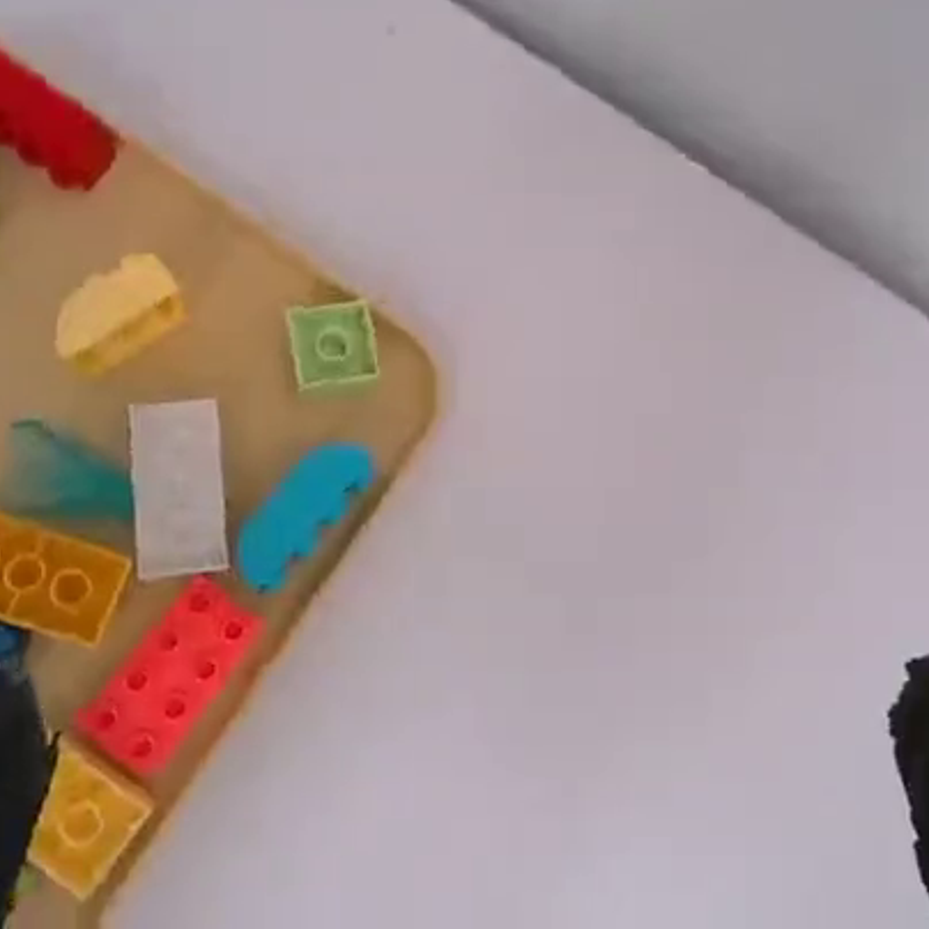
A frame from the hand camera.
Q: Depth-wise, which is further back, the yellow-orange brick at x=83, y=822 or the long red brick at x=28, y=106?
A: long red brick
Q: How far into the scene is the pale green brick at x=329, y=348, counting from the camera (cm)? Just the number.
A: 35.1
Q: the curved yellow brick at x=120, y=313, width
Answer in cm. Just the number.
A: 3.3
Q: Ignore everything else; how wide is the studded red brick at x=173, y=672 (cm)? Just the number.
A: 3.4
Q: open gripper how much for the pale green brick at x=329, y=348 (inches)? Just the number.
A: 1.3
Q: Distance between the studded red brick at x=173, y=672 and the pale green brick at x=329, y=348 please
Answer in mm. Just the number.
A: 131
